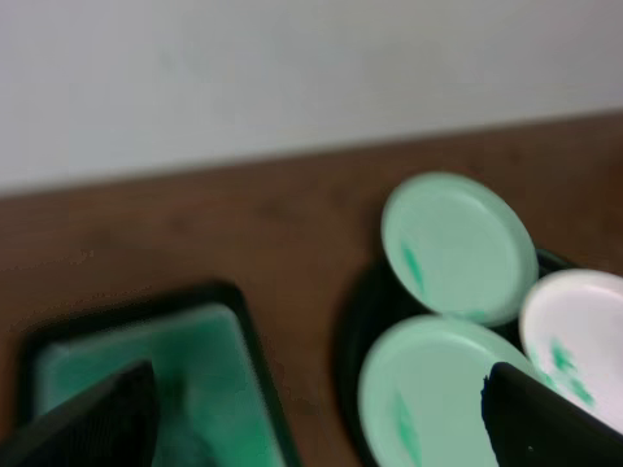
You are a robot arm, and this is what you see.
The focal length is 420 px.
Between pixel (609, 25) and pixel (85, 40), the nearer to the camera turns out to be pixel (85, 40).
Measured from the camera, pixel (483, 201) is 50.6cm away.
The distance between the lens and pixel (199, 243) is 46.5cm.
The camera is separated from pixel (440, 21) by 52.1cm.
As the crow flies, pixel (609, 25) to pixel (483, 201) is 40.1cm.
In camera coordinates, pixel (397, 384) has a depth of 38.3cm.
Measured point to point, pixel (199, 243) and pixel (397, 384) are 25.2cm apart.
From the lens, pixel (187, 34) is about 42.5cm away.
